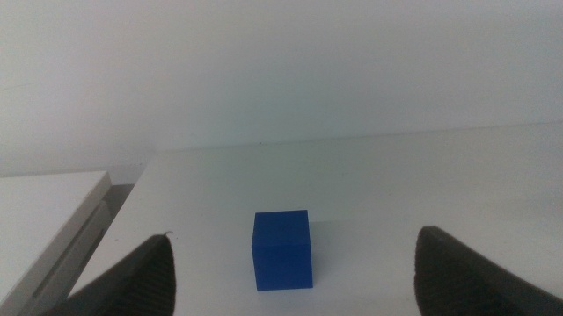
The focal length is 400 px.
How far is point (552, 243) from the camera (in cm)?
38.3
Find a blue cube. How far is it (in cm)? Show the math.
Location: (280, 236)
Edges: (279, 211), (283, 289)
Span in pixels = √((283 − 279)² + (289 − 211)²) = 78 px
Actual span ≈ 7.0 cm
Distance = focal length × actual span ÷ span in pixels = 400 × 7.0 ÷ 78 = 35.9 cm
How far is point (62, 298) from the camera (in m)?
0.428
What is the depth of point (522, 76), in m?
0.592
